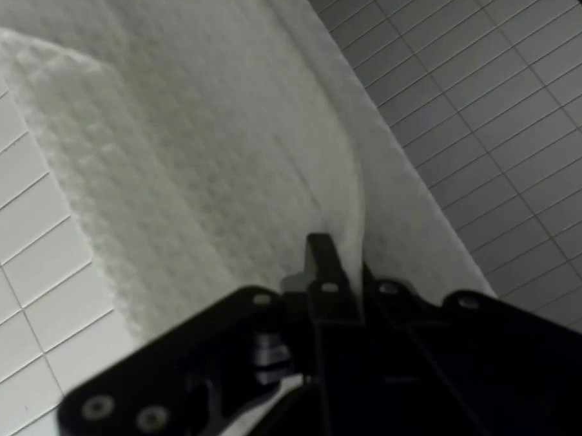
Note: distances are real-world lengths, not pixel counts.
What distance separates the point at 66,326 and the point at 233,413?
64.7 centimetres

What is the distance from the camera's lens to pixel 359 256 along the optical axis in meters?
0.150

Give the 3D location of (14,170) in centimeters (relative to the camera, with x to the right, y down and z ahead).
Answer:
(-41.5, -7.2, 67.6)

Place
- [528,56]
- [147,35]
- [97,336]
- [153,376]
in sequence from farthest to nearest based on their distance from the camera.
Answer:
1. [528,56]
2. [97,336]
3. [147,35]
4. [153,376]

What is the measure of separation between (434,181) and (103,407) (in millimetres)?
1498

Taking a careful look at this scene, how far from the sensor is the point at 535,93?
1.475 m

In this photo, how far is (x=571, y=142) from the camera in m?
1.450

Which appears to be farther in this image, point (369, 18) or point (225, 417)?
point (369, 18)

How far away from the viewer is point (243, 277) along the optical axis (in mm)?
184

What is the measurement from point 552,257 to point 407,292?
58.72 inches

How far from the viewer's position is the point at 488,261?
1.460 metres

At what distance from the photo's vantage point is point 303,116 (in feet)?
0.657

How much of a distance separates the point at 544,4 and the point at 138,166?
164.6cm

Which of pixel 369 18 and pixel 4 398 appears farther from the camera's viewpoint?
pixel 369 18

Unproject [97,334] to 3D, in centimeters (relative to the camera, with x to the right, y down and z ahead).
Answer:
(-27.8, 16.8, 65.8)

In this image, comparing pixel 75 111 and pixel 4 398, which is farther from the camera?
pixel 4 398

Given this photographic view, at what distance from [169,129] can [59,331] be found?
582mm

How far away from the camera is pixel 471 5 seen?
151.8cm

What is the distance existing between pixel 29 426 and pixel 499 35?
1.573 m

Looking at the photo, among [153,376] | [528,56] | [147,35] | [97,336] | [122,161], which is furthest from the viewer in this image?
[528,56]

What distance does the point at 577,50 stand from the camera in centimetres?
146.3

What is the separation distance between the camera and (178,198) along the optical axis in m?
0.195

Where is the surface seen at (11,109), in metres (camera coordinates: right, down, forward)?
(-0.420, -0.163, 0.676)
